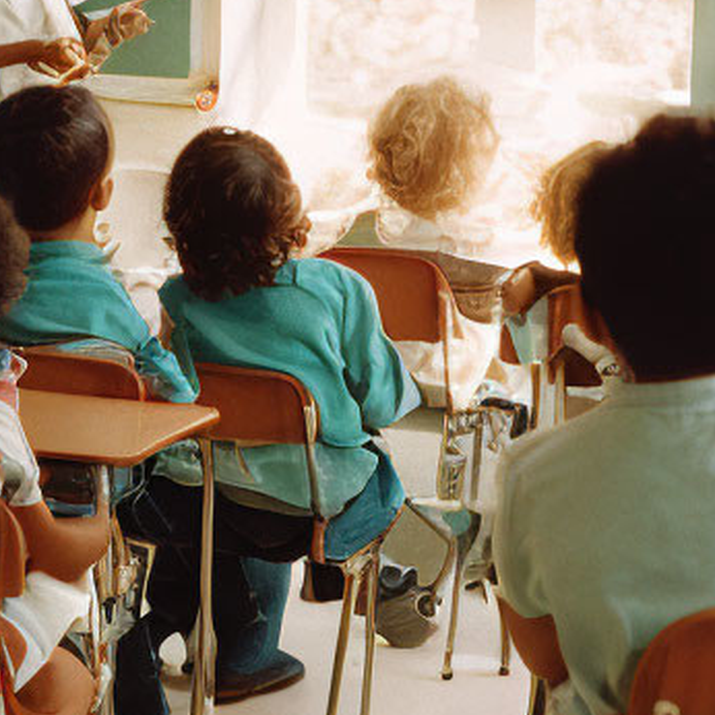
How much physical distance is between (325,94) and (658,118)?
3.45m

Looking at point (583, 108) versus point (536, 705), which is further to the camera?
point (583, 108)

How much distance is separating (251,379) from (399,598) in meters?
0.90

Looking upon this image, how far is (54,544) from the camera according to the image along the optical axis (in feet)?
6.44

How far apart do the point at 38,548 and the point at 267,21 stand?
3.19 meters

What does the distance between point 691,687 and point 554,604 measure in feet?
0.53

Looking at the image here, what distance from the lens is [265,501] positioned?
2723mm

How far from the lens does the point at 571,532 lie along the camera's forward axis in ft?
5.17

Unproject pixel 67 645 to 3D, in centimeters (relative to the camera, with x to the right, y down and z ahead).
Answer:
(-38, 37, 224)

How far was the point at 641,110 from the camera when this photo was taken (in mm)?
4628

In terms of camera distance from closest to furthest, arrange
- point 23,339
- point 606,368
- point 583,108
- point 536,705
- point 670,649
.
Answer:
1. point 670,649
2. point 536,705
3. point 23,339
4. point 606,368
5. point 583,108

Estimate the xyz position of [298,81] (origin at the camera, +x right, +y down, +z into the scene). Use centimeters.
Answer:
(-17, -81, 498)

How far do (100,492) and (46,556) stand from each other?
22cm

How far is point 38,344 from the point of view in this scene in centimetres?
252

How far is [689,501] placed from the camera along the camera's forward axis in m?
1.53

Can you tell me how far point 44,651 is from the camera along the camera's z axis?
2070 mm

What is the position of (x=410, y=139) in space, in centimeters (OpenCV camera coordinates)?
(11, -44, 348)

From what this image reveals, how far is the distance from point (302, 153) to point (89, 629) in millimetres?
2963

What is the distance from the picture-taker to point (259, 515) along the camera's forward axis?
274cm

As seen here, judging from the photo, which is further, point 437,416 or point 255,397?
point 437,416

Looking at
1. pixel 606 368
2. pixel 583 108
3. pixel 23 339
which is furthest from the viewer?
pixel 583 108

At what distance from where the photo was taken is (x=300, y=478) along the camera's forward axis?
2.69 m

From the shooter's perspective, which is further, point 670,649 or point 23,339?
point 23,339
